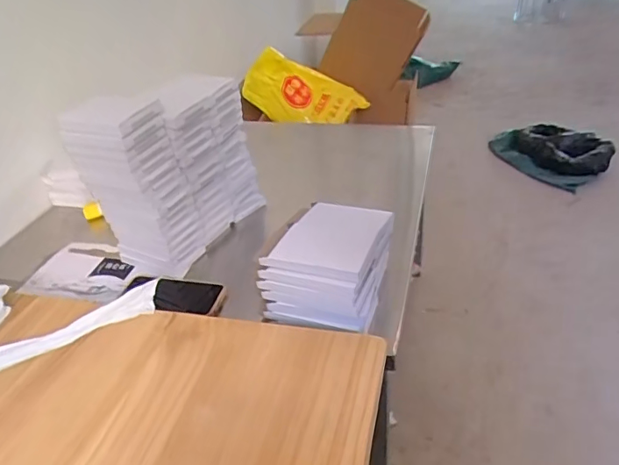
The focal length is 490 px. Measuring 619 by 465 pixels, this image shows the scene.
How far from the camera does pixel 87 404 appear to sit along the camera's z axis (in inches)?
22.62

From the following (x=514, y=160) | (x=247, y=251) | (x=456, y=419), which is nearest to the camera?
(x=247, y=251)

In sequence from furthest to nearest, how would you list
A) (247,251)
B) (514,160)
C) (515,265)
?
(514,160) > (515,265) > (247,251)

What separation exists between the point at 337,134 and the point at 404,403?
73.2 centimetres

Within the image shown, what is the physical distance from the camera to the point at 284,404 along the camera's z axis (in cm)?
53.9

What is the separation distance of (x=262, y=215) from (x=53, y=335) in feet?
1.692

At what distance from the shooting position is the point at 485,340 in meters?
1.298

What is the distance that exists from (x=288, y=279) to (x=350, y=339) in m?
0.113

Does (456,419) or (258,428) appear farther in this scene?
(456,419)

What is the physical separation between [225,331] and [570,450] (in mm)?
828

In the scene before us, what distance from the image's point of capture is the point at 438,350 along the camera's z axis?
4.246ft

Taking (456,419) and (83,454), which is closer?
(83,454)

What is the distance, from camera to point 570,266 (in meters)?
1.549

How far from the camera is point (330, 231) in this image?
720mm

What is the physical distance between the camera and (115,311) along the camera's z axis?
26.43 inches

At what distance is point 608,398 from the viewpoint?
111.8cm

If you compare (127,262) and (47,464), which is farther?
(127,262)

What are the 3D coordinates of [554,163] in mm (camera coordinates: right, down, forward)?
(1011, -284, 2037)

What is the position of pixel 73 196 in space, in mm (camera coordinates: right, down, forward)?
(-521, -80, 1089)

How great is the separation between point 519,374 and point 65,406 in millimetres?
1041

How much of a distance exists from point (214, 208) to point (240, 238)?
10.0 centimetres

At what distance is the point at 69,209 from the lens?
3.574 ft

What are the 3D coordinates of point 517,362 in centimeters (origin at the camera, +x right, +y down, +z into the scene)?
(52.7, 32.9, 124.9)
